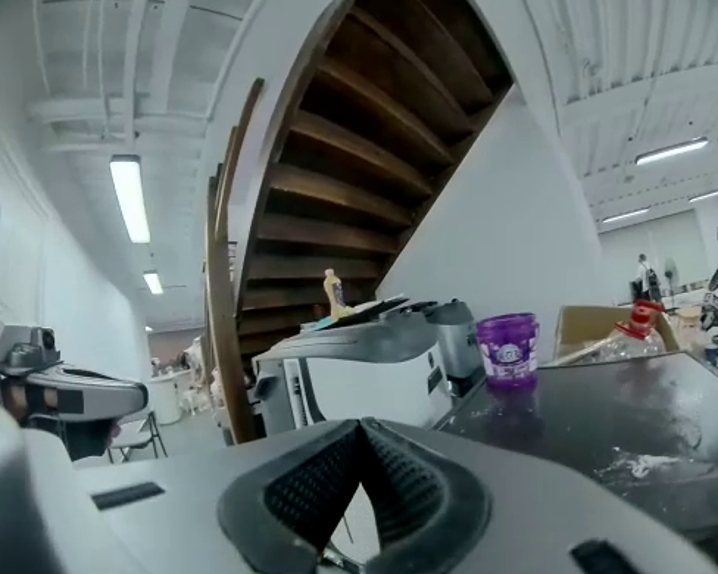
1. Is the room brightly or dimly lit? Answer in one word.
Brightly
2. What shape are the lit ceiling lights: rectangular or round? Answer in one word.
Rectangular
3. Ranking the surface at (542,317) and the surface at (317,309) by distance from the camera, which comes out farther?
the surface at (317,309)
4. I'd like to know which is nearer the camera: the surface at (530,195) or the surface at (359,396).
the surface at (359,396)
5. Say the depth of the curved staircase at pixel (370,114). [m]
1.01 metres
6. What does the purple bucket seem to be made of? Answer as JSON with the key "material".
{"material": "plastic"}
